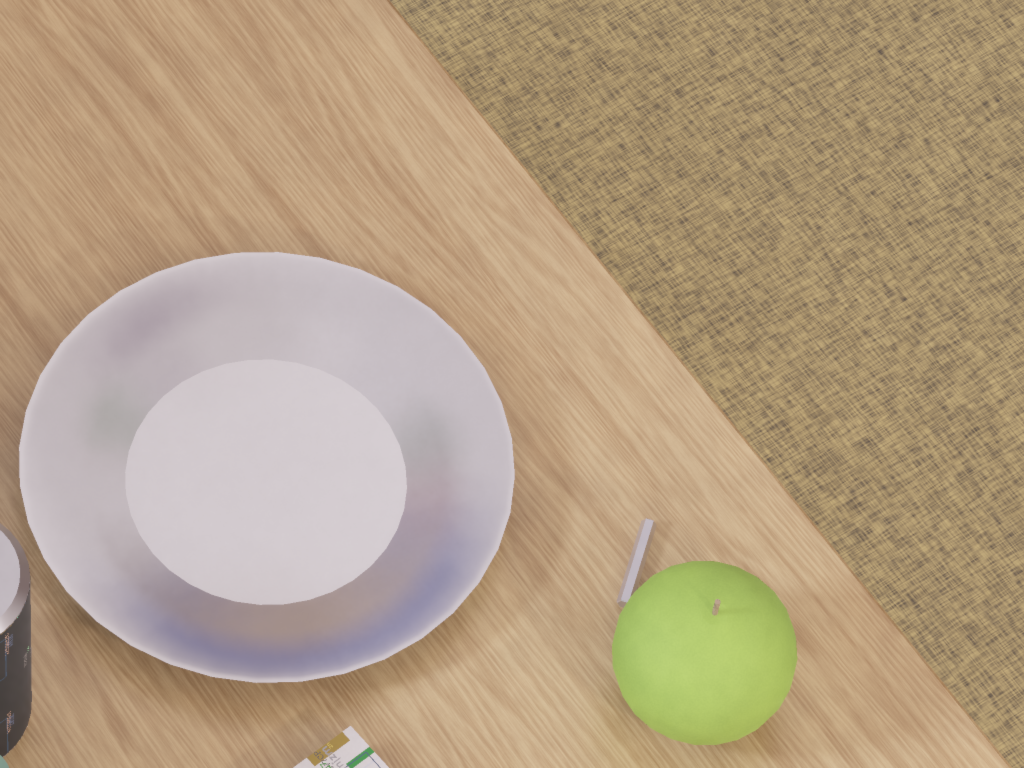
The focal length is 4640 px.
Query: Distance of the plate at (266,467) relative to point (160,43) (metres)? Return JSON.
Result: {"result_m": 0.23}
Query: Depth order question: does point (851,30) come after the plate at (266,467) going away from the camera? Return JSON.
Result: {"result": true}
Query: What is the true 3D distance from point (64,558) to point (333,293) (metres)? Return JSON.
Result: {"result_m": 0.18}
